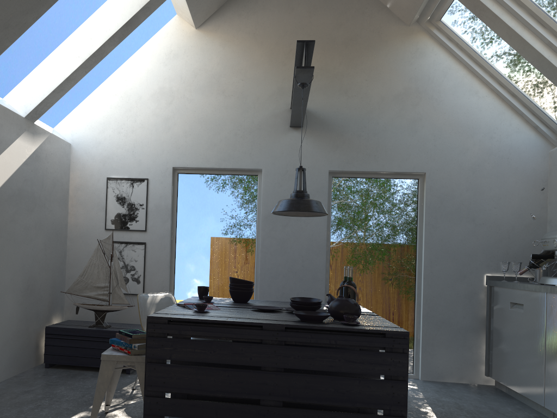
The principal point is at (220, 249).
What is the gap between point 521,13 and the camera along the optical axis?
12.5 feet

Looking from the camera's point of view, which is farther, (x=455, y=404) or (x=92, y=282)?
(x=92, y=282)

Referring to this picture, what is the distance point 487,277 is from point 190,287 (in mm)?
3043

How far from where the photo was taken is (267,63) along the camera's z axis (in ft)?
16.7

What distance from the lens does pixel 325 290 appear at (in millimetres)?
5039

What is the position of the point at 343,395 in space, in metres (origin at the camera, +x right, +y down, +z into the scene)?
(0.69, 0.82, 2.68)

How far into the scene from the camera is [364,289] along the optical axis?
501 centimetres

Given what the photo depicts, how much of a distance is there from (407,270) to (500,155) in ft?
4.83

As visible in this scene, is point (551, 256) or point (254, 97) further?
point (254, 97)

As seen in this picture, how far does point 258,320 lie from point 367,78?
3335mm

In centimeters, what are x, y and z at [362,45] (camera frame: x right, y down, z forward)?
(152, -213, 499)

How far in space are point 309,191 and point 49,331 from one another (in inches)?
118

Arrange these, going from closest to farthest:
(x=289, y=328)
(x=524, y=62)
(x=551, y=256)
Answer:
(x=289, y=328) < (x=551, y=256) < (x=524, y=62)

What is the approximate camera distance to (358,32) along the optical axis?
4999 mm

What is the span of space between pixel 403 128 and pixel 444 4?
3.82ft

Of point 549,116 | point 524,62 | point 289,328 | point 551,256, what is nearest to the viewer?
point 289,328

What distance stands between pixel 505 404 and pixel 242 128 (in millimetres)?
3583

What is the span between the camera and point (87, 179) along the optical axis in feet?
17.4

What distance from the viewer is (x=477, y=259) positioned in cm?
481

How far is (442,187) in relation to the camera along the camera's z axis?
487 cm

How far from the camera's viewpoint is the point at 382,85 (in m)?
4.96

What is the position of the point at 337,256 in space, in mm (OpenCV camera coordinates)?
(1250, 74, 5050)
